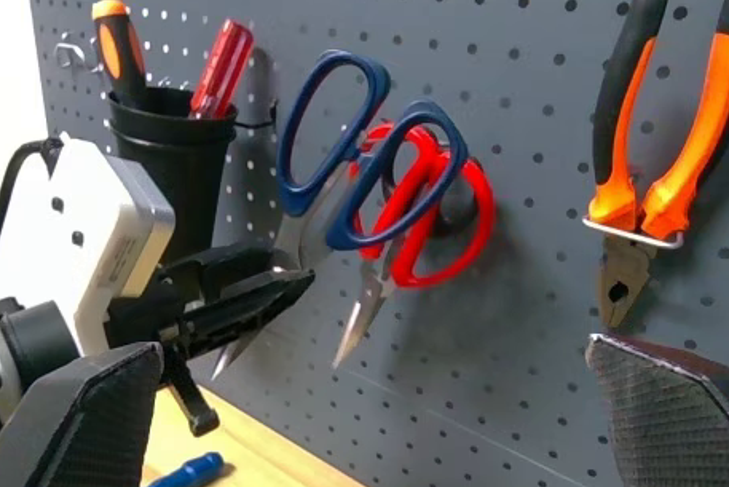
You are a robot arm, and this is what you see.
Q1. How wide is the orange-and-black-handled pliers at x=115, y=34, for grasping purposes, in centimeters?
A1. 2.3 centimetres

Q2. Which is at less depth: the small blue-handled screwdriver or the orange-and-black pliers at x=637, y=230?
A2. the orange-and-black pliers

Q3. Of the dark blue-handled scissors at x=321, y=222 and the pegboard, which has the smaller depth?
A3. the dark blue-handled scissors

